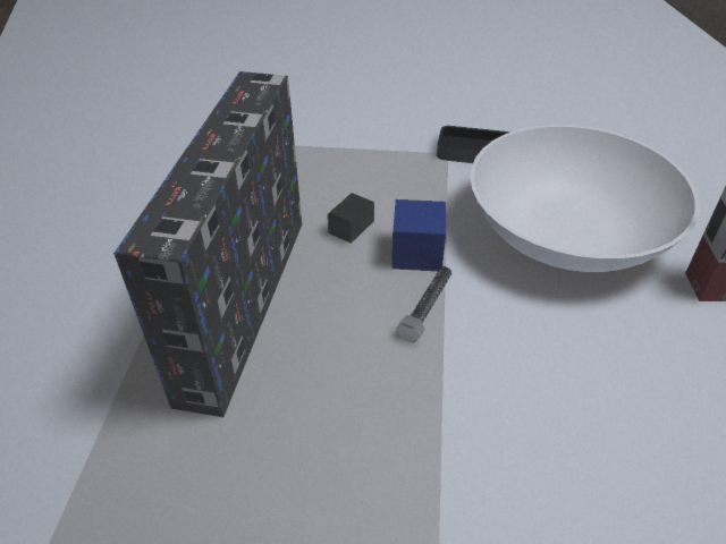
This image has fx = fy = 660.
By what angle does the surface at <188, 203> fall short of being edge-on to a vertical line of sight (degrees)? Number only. 90
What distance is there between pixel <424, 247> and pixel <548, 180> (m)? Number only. 0.15
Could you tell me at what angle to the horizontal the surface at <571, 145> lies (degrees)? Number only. 60
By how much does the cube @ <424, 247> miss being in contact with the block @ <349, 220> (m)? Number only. 0.02
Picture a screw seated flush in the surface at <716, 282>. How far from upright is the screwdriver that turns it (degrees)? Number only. 90
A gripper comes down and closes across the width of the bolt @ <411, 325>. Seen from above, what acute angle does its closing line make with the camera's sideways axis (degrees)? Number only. 28
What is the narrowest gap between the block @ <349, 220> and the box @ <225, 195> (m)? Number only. 0.02
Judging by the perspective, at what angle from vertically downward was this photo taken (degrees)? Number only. 46
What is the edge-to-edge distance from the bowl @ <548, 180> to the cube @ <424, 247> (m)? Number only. 0.02
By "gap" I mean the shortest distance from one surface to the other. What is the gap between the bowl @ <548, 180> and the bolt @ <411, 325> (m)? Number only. 0.04
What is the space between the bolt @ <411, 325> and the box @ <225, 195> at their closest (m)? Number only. 0.09
